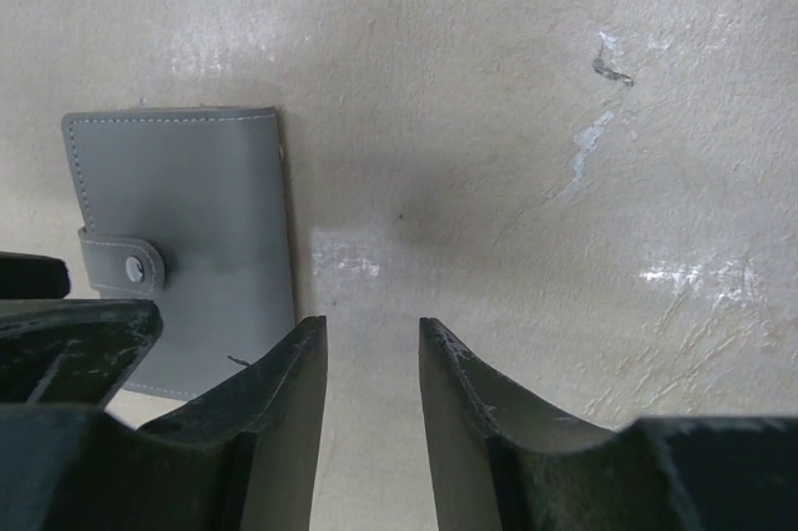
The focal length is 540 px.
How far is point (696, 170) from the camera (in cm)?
15.6
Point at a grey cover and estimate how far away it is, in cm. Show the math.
Location: (175, 168)
Edge pixels: (85, 260), (287, 243)
Span in the image = sqrt((287 - 85)**2 + (260 - 243)**2) = 203 px
Real span ~ 7.6 cm
Depth = focal length * real span / span in the image = 540 * 7.6 / 203 = 20.2 cm
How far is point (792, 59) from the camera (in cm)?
14.2
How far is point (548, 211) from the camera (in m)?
0.170
